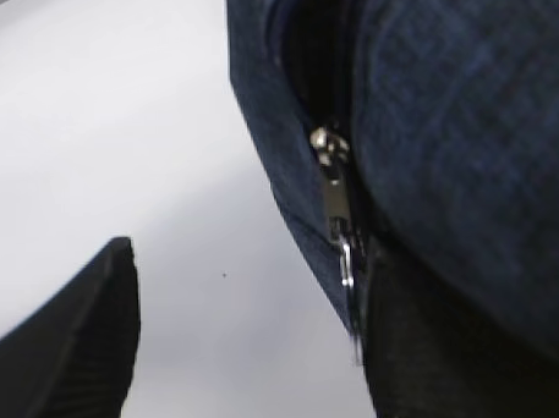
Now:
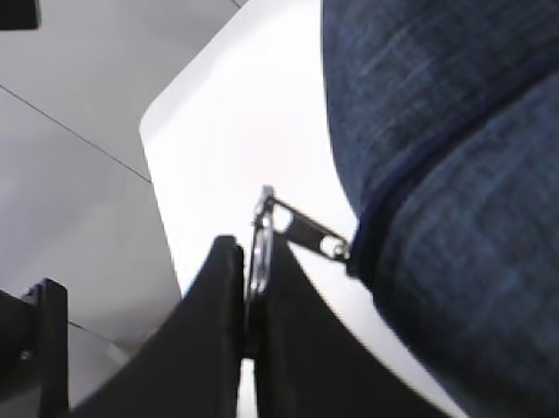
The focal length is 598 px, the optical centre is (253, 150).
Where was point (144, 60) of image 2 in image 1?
out of view
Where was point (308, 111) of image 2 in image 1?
[140, 59]
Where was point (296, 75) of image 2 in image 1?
[141, 23]
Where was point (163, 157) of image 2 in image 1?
out of view
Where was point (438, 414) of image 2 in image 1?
on the gripper
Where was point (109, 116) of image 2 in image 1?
out of view
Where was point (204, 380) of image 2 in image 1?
on the gripper
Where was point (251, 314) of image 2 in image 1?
on the gripper
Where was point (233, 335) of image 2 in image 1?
on the gripper
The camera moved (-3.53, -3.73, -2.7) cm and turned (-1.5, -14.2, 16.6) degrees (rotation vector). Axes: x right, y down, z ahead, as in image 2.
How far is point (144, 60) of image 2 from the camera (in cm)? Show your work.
In image 1: out of view, so can't triangulate
Depth by eye ≈ 122.1 cm
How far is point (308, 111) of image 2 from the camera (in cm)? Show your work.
In image 1: (140, 59)
Lens distortion: small
Without the rotation = (140, 59) rotated by (1.5, 14.2, -16.6) degrees = (264, 59)
Shift in y = 59 - 111 = -52 px
Pixels from centre = 59 - 150 = -91 px
Depth = (focal length * move down - pixels from centre * move ahead) / shift = (598 * (-3.73) - (-91) * (-2.7)) / (-52) = (-2230.54 - 245.7) / (-52) = -2476.24 / (-52) = 47.6 cm
